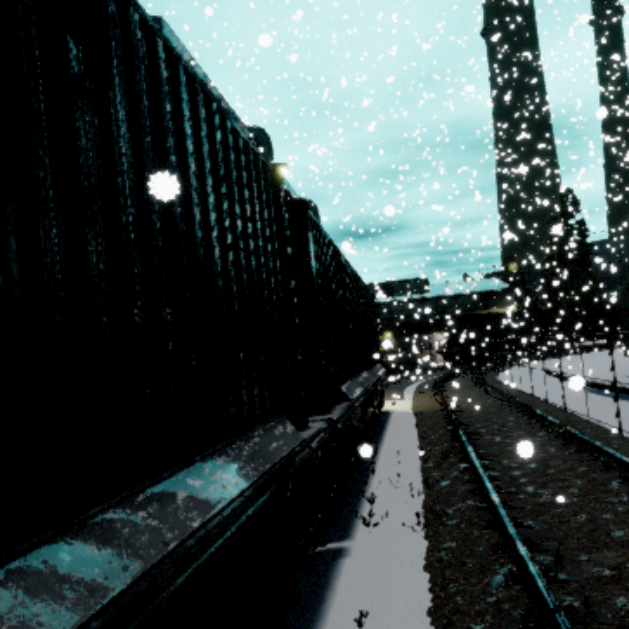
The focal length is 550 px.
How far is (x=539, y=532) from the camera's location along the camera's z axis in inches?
223

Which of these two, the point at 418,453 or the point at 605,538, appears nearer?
the point at 605,538

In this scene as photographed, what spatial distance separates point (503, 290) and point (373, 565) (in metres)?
60.7

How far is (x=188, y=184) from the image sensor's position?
347 cm

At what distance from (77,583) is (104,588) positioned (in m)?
0.10

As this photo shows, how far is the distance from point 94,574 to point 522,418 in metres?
13.3

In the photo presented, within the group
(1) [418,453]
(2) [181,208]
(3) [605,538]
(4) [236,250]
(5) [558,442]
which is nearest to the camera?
(2) [181,208]

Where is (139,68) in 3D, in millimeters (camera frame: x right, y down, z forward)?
(-858, -1235, 3009)

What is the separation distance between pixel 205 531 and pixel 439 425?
12440 millimetres

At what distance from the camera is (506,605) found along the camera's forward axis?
419 cm

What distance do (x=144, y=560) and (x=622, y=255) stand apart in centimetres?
7676

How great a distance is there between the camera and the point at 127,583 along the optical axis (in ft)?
6.36

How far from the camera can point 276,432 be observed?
4.32 meters

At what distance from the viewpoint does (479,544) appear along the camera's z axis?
18.3 feet

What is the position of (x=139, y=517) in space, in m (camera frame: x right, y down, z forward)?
(-0.67, 0.80, 2.26)

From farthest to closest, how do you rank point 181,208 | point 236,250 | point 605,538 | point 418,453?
point 418,453 > point 605,538 > point 236,250 > point 181,208

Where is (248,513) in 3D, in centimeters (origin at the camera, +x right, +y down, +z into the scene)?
(-35, 111, 311)

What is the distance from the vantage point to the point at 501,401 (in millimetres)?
17575

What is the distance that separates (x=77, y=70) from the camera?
244 centimetres

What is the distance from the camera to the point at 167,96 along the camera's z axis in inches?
130

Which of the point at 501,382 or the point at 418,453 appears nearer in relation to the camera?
the point at 418,453

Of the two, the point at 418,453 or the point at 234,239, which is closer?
the point at 234,239

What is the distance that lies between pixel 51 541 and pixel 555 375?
28.2 m
